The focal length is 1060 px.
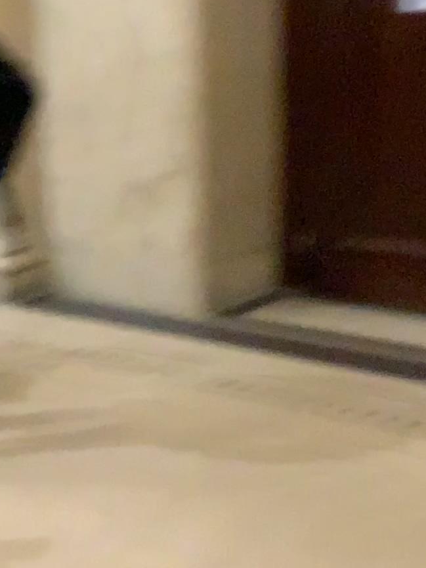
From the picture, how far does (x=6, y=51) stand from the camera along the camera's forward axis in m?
4.88

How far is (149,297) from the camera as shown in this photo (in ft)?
16.0

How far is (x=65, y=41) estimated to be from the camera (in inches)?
187

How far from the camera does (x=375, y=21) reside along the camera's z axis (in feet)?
15.0

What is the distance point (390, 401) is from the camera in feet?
12.3

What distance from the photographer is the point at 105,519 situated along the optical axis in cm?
294

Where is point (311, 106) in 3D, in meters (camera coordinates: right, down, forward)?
(0.45, -0.81, 4.84)

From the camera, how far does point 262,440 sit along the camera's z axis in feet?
11.3

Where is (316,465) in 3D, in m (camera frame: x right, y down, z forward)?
(0.32, 0.55, 3.26)

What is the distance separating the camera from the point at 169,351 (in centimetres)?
429

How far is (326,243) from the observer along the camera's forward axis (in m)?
4.98
